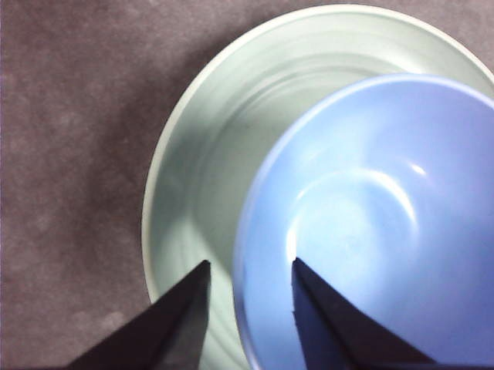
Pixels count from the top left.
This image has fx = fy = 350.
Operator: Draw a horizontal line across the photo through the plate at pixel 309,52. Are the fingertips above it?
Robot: No.
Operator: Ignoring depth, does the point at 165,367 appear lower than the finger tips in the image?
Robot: Yes.
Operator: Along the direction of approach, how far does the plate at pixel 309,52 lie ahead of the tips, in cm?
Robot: 7cm.
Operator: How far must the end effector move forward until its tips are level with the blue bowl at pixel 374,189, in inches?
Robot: 2in.
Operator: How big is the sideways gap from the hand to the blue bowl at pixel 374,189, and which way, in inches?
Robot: Right: 2in.
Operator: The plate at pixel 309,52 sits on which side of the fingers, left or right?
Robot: Right.
